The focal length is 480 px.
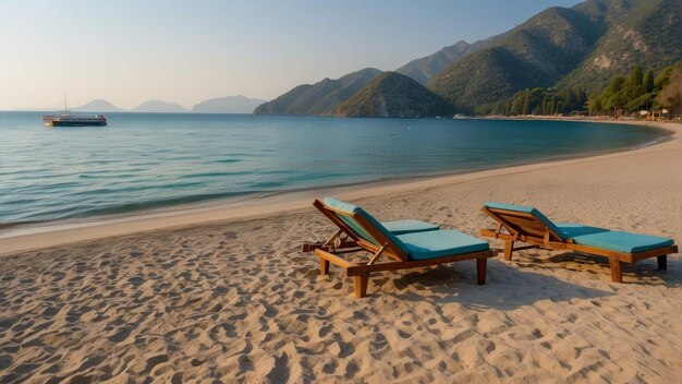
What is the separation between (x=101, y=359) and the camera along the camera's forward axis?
12.9ft

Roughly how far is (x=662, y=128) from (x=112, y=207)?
261ft

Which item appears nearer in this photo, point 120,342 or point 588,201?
point 120,342

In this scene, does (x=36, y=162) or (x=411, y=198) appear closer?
(x=411, y=198)

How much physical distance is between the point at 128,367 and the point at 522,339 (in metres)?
3.33

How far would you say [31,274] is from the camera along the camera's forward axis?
645cm

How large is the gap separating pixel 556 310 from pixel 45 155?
37.3m

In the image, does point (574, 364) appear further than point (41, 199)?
No

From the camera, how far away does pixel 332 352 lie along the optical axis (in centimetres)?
401

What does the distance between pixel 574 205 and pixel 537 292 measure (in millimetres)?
7288

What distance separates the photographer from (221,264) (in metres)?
6.78

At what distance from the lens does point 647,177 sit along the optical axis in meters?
17.0

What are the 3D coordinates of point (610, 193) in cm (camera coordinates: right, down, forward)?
(762, 5, 1345)

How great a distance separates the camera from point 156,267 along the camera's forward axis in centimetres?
667

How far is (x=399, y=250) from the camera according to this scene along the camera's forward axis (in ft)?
17.6

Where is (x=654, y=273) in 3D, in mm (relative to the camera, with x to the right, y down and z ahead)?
(4095, 1061, 6219)

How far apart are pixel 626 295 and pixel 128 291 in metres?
5.75

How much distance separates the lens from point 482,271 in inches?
225

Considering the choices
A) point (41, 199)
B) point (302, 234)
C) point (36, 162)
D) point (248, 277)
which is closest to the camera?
point (248, 277)

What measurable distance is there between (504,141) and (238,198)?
4300 cm

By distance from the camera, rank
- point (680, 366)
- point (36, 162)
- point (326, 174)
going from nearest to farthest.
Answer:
point (680, 366) < point (326, 174) < point (36, 162)

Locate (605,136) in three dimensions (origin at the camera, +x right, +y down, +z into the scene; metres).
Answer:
(30.51, -6.35, 54.94)

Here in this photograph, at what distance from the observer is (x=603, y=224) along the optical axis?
9.20 m
